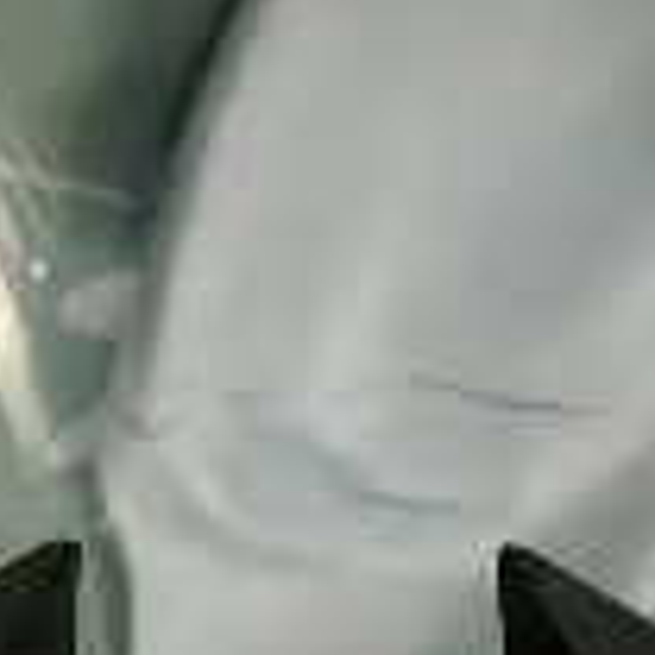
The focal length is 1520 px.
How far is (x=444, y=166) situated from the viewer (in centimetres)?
23.1

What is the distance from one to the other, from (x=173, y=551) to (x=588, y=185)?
0.306 ft

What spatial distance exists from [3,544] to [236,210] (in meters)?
0.07

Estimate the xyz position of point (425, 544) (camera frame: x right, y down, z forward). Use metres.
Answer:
(0.019, 0.043, 0.300)

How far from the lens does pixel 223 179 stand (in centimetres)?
20.2

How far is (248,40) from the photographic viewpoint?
0.626ft

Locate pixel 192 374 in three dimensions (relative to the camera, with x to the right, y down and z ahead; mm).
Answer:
(-20, 7, 224)

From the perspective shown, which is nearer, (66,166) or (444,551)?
(66,166)

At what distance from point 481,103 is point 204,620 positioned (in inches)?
4.38

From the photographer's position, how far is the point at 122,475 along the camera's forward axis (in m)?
0.24

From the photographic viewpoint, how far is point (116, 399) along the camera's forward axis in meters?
0.22

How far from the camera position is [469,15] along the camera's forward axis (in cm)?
21.2

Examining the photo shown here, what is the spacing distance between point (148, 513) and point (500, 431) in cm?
7.7

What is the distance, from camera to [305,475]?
26.2 cm

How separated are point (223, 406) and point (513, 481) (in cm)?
8.8

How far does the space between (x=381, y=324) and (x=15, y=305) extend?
0.230 feet

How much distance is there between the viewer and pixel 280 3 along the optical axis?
0.19m

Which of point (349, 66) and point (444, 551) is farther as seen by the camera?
point (444, 551)

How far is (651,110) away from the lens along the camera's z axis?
0.25 m

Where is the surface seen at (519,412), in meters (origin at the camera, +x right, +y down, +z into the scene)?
(0.037, 0.016, 0.290)
